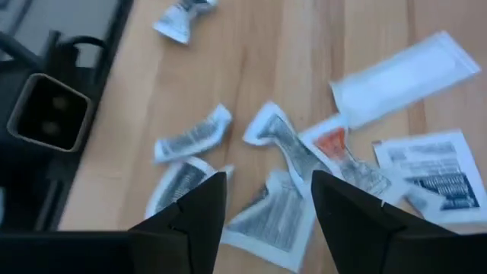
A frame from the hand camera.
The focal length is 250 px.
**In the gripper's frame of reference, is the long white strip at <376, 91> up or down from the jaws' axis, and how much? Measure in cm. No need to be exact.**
3cm up

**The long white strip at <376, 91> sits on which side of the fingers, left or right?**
right

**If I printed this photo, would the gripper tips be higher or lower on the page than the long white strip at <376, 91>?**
lower

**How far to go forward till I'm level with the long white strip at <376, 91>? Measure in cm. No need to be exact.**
about 6cm

